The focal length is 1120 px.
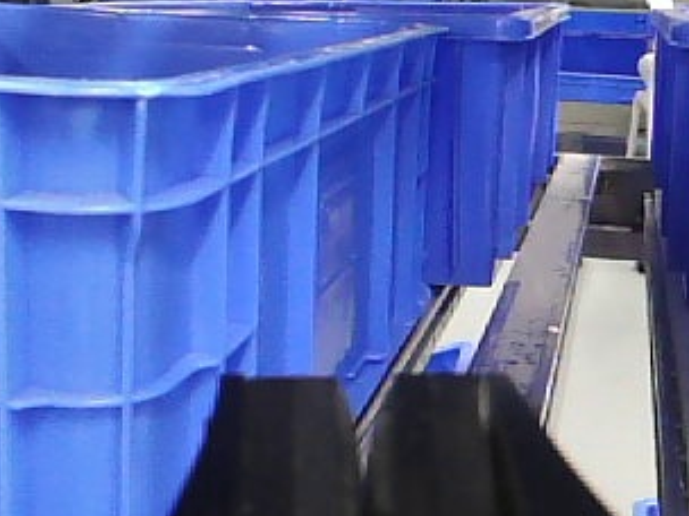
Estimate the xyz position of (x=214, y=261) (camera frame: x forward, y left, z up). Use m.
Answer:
(0.301, 0.035, -0.001)

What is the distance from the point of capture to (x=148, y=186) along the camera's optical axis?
0.27 meters

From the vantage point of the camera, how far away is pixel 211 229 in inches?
11.77

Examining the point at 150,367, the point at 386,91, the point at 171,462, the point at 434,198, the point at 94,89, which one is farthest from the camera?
the point at 434,198

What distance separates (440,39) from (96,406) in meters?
0.41

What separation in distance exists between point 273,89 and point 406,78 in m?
0.22

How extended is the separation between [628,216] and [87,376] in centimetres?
85.4

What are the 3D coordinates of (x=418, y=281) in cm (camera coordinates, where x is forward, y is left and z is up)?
(63.3, -4.1, -1.3)

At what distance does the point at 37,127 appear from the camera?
0.26 meters

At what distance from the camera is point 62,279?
0.27 m

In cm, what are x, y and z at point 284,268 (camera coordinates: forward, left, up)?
(37.9, 2.0, -0.3)

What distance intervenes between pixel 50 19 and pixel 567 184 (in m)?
0.44

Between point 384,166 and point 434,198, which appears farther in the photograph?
point 434,198

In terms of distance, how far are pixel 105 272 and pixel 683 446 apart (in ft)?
1.04

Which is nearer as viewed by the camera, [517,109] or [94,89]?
[94,89]

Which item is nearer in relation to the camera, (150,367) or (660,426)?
(150,367)

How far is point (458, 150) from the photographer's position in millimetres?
659

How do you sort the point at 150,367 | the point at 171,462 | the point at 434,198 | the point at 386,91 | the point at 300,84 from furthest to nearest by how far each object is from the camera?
1. the point at 434,198
2. the point at 386,91
3. the point at 300,84
4. the point at 171,462
5. the point at 150,367

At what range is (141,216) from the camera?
0.27 m

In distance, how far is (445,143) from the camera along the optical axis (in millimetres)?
653

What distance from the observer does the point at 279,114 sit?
34.3 cm

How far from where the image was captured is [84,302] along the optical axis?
271 mm
